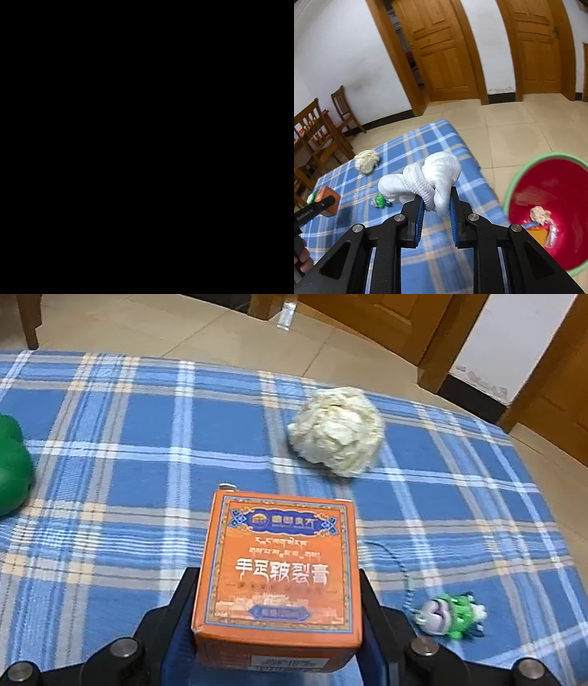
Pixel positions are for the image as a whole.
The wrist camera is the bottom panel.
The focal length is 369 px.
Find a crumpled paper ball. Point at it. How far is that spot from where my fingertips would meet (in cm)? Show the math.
Where the fingertips would meet: pixel (279, 579), depth ≈ 13.1 cm
Crumpled paper ball: pixel (336, 431), depth ≈ 21.8 cm
Ahead = object depth - fingertip depth = 21.8 - 13.1 = 8.7 cm
Right of the fingertips ≈ 3.5 cm
Down from the fingertips ≈ -6.6 cm
Straight-line distance = sqrt(ahead^2 + right^2 + down^2) = sqrt(8.7^2 + 3.5^2 + (-6.6)^2) = 11.5 cm
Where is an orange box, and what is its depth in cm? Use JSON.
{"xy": [274, 575], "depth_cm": 9.9}
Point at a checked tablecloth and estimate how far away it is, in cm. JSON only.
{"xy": [74, 518], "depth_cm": 17.8}
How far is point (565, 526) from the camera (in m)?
1.243
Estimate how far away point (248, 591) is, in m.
0.095
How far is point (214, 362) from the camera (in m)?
1.321
